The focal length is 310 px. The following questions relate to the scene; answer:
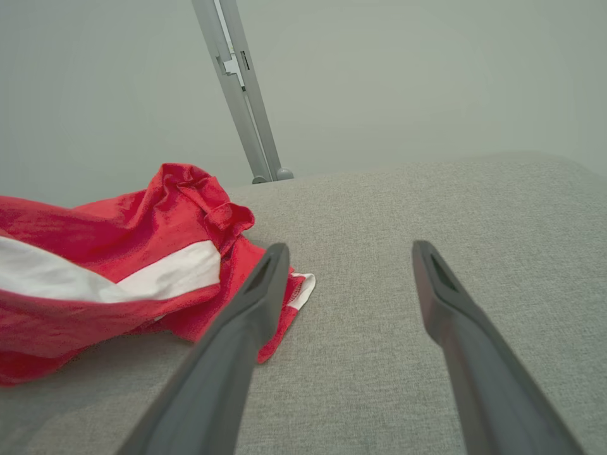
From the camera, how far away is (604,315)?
0.187 m

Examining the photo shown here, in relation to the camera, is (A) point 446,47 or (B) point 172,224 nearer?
(B) point 172,224

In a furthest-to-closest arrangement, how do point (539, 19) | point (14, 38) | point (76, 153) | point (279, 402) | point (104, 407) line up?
point (76, 153)
point (14, 38)
point (539, 19)
point (104, 407)
point (279, 402)

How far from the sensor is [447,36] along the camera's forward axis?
56.6 centimetres

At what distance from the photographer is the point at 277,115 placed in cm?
70.0

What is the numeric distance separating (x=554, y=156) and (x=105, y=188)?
95.3 centimetres

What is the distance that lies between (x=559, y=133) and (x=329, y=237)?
0.683 metres

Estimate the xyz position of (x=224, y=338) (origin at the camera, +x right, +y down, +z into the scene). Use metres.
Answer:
(-0.018, 0.026, 0.074)

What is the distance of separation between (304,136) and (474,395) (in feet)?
2.315

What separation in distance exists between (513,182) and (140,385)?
0.403m

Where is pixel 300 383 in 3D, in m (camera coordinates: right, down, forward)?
(-0.002, 0.100, 0.201)

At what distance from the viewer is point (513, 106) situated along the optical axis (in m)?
0.620

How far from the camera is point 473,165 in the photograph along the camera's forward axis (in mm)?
389

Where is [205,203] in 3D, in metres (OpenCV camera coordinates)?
(-0.083, -0.020, 0.282)

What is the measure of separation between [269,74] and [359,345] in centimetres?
60.2

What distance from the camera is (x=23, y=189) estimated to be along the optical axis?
0.866 metres

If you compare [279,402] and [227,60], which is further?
[227,60]

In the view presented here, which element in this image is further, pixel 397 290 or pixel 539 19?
pixel 539 19

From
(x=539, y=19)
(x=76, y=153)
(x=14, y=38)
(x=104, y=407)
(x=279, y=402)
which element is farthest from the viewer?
(x=76, y=153)

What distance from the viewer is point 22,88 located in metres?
0.706

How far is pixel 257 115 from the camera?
2.310 feet

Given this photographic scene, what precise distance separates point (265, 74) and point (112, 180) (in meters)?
0.475

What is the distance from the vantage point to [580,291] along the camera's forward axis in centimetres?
20.4
